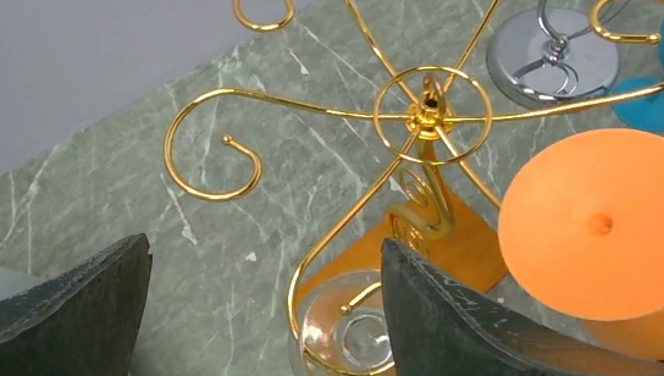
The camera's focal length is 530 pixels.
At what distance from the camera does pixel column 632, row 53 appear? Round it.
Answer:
About 66 cm.
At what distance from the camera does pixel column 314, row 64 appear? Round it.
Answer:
About 68 cm.
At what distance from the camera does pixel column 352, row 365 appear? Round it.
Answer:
About 21 cm.
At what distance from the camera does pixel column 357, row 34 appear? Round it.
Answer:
About 70 cm.
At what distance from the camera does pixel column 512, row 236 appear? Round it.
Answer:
About 23 cm.
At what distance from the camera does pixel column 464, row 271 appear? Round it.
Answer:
About 54 cm.
